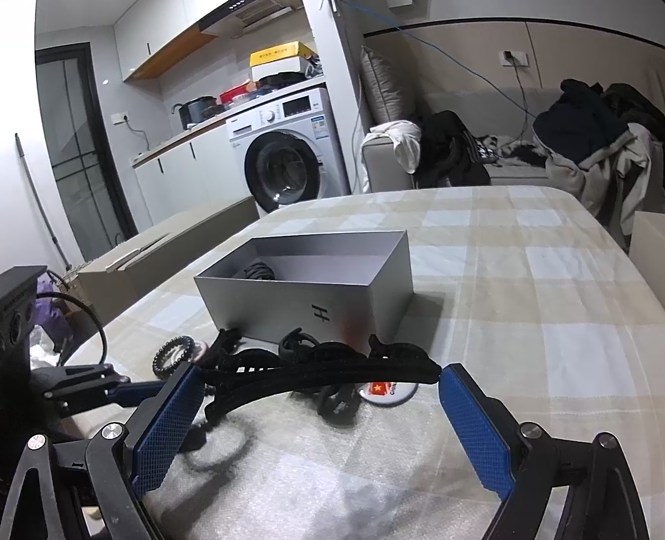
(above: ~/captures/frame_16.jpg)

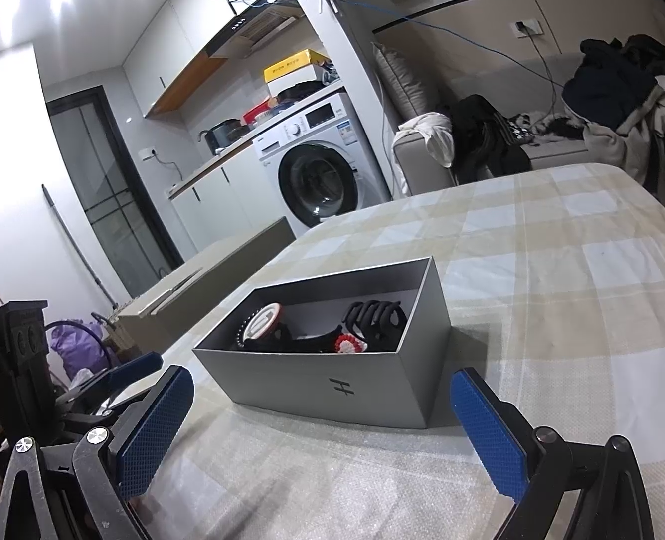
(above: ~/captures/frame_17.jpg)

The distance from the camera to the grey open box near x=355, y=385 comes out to sixteen centimetres.
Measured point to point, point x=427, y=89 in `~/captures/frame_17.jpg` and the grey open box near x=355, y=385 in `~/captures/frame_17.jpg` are one hundred forty-nine centimetres apart.
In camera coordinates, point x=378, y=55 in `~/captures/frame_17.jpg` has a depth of one hundred fifteen centimetres.
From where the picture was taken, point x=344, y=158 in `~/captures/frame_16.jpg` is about one hundred forty-three centimetres away.
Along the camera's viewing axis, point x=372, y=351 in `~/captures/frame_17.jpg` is twenty-two centimetres out.
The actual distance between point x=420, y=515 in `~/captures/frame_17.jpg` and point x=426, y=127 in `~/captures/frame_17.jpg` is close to one hundred fourteen centimetres.
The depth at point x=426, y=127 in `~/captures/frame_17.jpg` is one hundred one centimetres.
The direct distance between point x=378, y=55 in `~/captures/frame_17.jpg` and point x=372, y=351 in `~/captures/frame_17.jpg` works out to one hundred forty-one centimetres.
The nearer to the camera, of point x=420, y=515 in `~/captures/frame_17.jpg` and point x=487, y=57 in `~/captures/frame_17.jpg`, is point x=420, y=515 in `~/captures/frame_17.jpg`.
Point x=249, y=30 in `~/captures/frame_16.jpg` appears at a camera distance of one hundred sixty-six centimetres.
